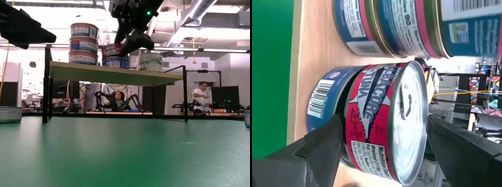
**Could you figure out which of the blue-labelled tin at <325, 93> and the red-labelled tin at <386, 122> is farther away?
A) the red-labelled tin B) the blue-labelled tin**
B

**Could you figure out which of the point at <339, 57> and the point at <292, 80> is farther away?
A) the point at <292, 80> B) the point at <339, 57>**
B

**Could you figure out which of the point at <315, 84> and the point at <414, 36> is farther away?
A) the point at <315, 84> B) the point at <414, 36>**
A

**Could you figure out which of the point at <469, 100> and the point at <471, 52> is farther away?
A) the point at <471, 52> B) the point at <469, 100>**
B

**From where this photo was taken, how far away is the point at <330, 14>?
A) 277 millimetres B) 135 millimetres**
B

**Any idea how far the blue-labelled tin at <325, 93> is from the red-labelled tin at <386, 122>?
A) 34 millimetres B) 52 millimetres C) 120 millimetres D) 79 millimetres**
B

**Distance, the point at <414, 36> to the point at <330, 14>?
A) 132 millimetres B) 73 millimetres**
B

